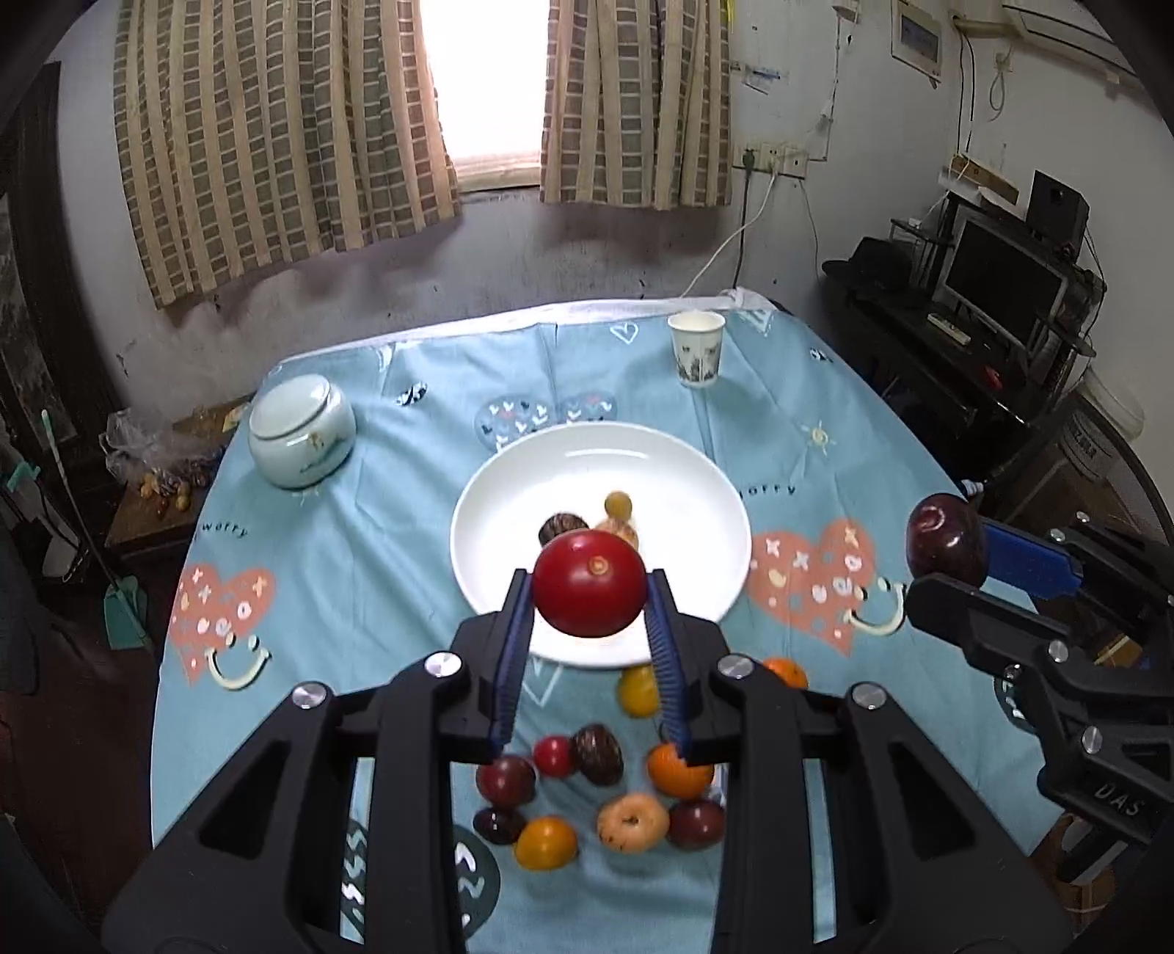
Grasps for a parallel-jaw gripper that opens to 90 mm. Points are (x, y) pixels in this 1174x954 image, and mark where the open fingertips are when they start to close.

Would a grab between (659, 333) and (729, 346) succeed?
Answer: Yes

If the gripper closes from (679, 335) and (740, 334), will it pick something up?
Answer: No

